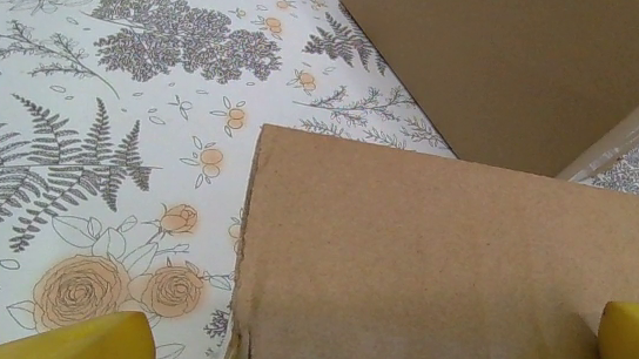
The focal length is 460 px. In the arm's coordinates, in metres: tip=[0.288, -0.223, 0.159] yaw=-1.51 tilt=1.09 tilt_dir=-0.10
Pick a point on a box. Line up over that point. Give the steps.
Box: at (552, 15)
Spot straight below the gripper: (371, 329)
Gap right in the picture ≈ 0.106 m
Gap up in the picture ≈ 0.169 m
Picture right, in the arm's axes = (cos(yaw), sin(yaw)) = (cos(-1.51), sin(-1.51)) = (0.061, -0.998)
Picture up, in the arm's axes = (-sin(yaw), cos(yaw)) = (0.998, 0.061)
Move = gap right × picture right + gap up × picture up = 0.106 × (0.061, -0.998) + 0.169 × (0.998, 0.061) = (0.175, -0.095) m
Target = tip + move = (0.288, -0.223) + (0.175, -0.095) = (0.463, -0.318) m
Length of the move = √(0.175² + (-0.095)²) = 0.199 m
Lined up before the move (within 0.02 m)? 0.199 ≥ 0.02, so no
